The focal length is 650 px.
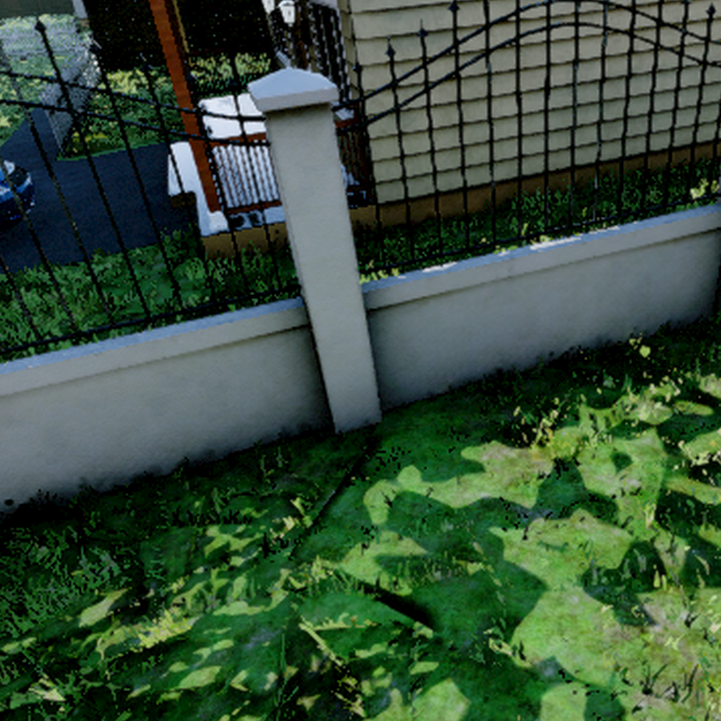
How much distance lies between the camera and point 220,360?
14.4ft

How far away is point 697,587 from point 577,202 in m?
5.75

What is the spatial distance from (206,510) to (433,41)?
5352mm

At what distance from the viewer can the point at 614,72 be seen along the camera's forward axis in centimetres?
746

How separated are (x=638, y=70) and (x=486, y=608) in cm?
697

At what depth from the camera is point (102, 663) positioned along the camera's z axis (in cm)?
351

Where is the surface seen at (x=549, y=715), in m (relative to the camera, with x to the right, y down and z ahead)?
(0.86, 1.59, 2.83)

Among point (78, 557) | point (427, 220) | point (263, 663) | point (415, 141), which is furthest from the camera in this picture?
point (427, 220)

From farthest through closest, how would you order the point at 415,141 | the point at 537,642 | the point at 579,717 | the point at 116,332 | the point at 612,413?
the point at 415,141 → the point at 116,332 → the point at 612,413 → the point at 537,642 → the point at 579,717

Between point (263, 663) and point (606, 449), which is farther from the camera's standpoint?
point (606, 449)

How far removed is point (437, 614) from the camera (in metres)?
3.37

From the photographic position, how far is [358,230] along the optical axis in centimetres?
781

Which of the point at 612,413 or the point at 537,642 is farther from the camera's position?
the point at 612,413

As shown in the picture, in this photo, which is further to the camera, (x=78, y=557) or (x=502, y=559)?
(x=78, y=557)

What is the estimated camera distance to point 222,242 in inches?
297

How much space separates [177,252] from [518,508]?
18.3ft

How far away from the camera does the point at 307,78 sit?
3.57m

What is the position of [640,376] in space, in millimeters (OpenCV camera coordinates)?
(2174, 127, 4748)

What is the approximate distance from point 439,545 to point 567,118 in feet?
19.6

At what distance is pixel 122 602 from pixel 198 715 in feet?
3.04

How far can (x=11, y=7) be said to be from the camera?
4610cm

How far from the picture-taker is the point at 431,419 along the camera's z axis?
472 centimetres

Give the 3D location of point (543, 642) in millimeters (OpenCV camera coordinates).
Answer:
(914, 1393, 3118)
